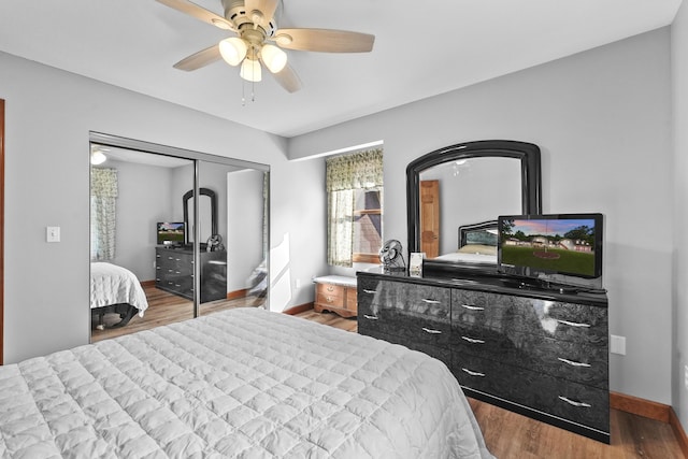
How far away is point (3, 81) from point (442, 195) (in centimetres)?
346

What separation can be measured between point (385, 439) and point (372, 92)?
277cm

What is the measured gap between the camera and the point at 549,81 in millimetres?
2475

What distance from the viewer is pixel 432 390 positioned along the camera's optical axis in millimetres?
1324

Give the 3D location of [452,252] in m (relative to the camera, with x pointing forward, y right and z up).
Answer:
(2.96, 0.98, -0.20)

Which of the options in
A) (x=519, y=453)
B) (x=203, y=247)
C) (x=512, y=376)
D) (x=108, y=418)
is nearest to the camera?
(x=108, y=418)

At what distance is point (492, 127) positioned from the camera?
2.76 m

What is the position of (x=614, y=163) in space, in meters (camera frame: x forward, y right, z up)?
(2.23, 1.85, 0.45)

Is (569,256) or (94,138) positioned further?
(94,138)

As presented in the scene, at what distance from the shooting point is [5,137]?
7.53 ft

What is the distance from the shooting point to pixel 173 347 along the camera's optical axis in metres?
1.66

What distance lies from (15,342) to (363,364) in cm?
261

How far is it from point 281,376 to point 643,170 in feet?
8.38

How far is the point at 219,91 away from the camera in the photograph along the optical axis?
9.64ft

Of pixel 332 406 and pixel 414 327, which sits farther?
pixel 414 327

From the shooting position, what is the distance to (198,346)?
5.48 ft

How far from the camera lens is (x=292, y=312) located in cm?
451

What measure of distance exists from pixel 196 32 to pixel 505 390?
309 centimetres

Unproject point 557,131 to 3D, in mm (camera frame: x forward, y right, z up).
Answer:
(2447, 1602, 734)

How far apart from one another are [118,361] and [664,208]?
3201 millimetres

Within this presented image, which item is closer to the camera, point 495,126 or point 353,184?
point 495,126

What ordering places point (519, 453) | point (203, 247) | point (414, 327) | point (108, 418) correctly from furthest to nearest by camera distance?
point (203, 247) > point (414, 327) > point (519, 453) > point (108, 418)

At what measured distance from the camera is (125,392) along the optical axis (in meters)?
1.21
